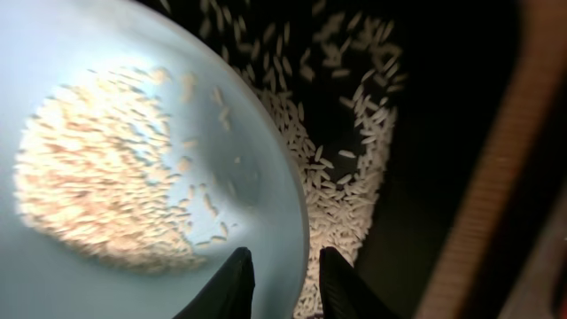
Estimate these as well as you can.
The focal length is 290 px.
(1) the point at (365, 39) vs the point at (31, 190), which is further away
Solution: The point at (31, 190).
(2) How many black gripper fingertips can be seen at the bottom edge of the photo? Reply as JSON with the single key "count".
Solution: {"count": 2}
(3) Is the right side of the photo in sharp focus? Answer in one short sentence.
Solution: No, the right side of the photo is blurry.
(4) Distance of the light blue cup at (134, 106) relative to the point at (334, 35)?
Solution: 82 mm.
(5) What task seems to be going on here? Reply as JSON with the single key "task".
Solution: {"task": "handling or pouring rice grains with a pale container"}
(6) Which is nearer in depth, the point at (513, 100) or the point at (376, 268)?
Solution: The point at (513, 100).
